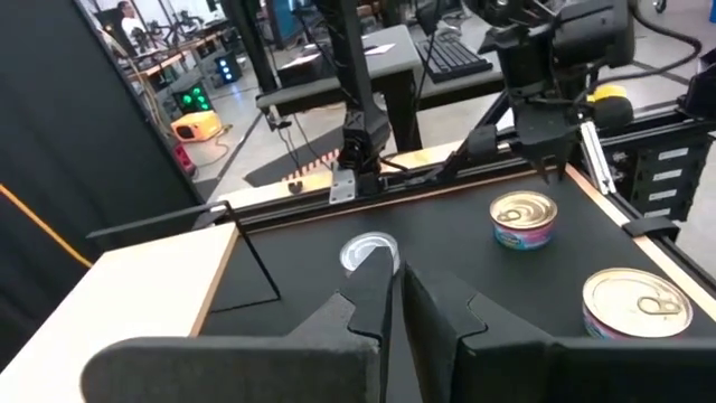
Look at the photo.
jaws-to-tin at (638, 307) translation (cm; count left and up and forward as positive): [-27.0, -16.5, 21.1]
